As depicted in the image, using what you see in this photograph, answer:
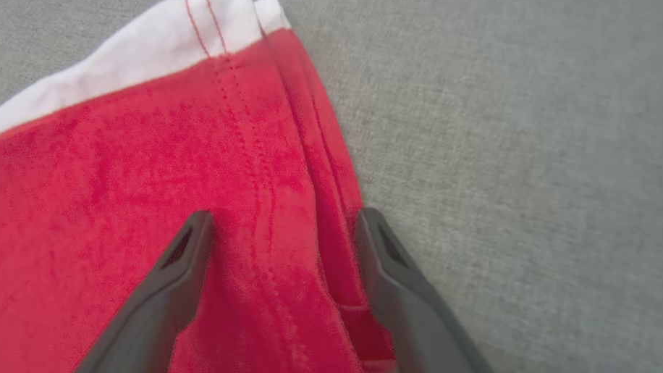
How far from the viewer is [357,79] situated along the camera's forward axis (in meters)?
0.126

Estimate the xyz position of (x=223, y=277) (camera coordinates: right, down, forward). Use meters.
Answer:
(-0.032, 0.026, 0.101)

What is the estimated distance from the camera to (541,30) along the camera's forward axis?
119mm

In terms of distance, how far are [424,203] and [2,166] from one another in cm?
15.5

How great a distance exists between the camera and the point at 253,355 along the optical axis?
0.313 ft

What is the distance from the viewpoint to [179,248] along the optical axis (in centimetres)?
8.7

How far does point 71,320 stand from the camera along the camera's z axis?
10.1 cm

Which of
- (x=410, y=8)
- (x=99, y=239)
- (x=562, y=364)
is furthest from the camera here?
(x=410, y=8)

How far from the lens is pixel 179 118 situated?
120 mm

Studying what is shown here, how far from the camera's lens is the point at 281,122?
4.50 inches

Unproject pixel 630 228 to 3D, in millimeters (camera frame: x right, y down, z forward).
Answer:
(72, 10, 94)

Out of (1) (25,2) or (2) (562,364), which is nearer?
(2) (562,364)

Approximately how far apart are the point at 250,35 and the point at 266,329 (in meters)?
0.096

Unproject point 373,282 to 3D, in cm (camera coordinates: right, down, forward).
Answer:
(1.0, 2.3, 8.9)

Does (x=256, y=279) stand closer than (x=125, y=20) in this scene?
Yes

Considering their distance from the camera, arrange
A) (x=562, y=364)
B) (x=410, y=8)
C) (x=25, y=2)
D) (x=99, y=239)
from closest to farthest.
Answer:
(x=562, y=364)
(x=99, y=239)
(x=410, y=8)
(x=25, y=2)

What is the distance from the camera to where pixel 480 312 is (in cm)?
9.5

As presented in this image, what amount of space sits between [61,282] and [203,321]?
5.3cm

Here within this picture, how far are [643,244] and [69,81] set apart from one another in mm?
192

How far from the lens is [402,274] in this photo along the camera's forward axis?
3.29 inches

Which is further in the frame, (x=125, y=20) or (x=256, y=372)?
(x=125, y=20)

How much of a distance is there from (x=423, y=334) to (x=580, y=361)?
4.5 cm

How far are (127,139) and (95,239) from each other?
0.120 ft
